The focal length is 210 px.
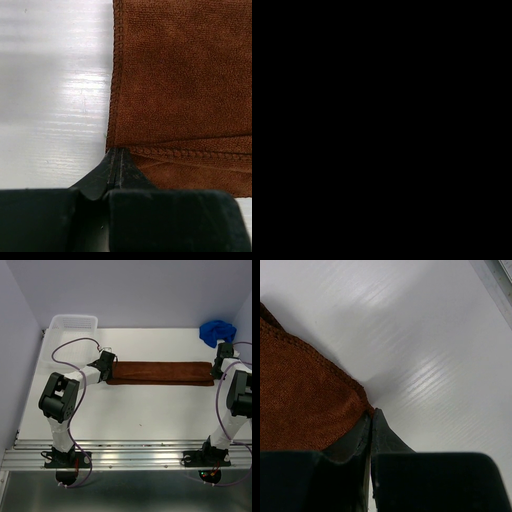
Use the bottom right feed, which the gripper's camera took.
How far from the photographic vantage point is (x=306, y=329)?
14.3cm

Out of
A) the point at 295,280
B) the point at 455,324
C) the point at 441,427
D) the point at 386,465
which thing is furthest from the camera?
the point at 441,427

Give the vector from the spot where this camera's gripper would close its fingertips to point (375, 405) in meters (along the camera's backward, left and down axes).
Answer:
(-0.016, 0.000, -0.005)

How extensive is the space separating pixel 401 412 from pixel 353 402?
4.0 centimetres

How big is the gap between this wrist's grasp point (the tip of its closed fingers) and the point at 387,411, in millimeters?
21

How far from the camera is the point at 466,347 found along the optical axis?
0.160 metres

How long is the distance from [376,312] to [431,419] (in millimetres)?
95

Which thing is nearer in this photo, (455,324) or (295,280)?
(295,280)

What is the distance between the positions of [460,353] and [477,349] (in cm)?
1.4

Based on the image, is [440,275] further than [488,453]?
No

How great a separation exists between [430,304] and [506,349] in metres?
0.071

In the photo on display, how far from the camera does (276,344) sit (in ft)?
0.447

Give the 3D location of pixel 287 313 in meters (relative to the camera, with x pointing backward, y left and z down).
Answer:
(-0.139, 0.067, -0.049)

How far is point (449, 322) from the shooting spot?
0.504 ft

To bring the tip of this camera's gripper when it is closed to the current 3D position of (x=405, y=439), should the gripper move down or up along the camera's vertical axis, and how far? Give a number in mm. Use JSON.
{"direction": "down", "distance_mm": 25}

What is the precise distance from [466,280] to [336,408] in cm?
13.2

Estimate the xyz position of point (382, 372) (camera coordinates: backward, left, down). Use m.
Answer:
(-0.158, 0.003, -0.010)

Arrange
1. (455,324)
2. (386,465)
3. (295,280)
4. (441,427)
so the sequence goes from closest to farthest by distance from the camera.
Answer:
(386,465) < (295,280) < (455,324) < (441,427)

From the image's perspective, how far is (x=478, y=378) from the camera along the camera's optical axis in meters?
0.168

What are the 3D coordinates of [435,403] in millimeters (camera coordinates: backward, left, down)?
(-170, -40, 14)

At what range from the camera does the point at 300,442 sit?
165 mm

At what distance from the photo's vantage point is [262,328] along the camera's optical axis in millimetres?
130

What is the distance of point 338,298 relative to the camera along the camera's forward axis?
0.140 meters

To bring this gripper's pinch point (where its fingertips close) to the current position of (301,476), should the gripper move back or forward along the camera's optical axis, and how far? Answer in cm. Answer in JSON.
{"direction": "back", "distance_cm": 11.8}

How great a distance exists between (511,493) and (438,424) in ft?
0.373

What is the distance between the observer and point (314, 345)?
0.482ft

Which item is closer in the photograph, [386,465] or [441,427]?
[386,465]
